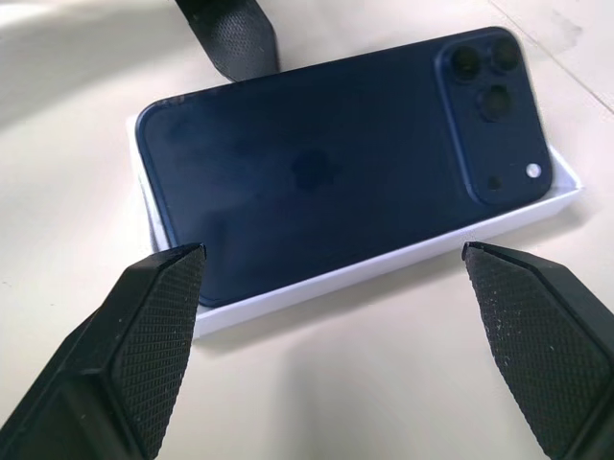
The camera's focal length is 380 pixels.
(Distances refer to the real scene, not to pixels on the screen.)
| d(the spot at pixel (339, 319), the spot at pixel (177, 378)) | 82mm |
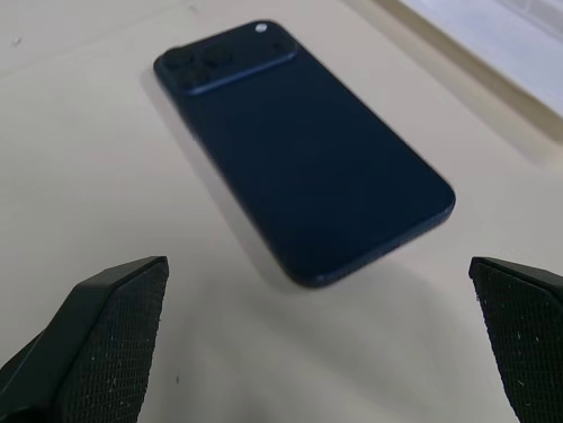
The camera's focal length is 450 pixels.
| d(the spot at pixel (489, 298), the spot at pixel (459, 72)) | 168mm |
